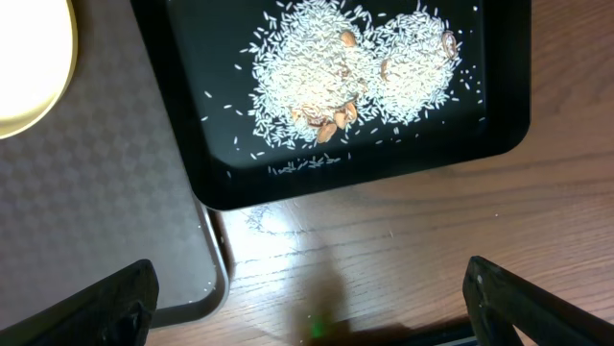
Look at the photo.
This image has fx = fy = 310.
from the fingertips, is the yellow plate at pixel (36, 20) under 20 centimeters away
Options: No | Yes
No
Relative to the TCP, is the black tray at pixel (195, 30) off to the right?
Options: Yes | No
No
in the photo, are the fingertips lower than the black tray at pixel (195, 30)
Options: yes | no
yes
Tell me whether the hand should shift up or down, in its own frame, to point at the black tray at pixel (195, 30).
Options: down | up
up
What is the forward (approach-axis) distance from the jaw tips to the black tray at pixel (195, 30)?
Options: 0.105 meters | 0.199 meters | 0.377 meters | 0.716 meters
0.199 meters
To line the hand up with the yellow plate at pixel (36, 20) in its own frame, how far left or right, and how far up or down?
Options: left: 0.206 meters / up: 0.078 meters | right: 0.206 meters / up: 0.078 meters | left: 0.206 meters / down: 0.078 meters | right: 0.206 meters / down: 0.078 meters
left: 0.206 meters / up: 0.078 meters
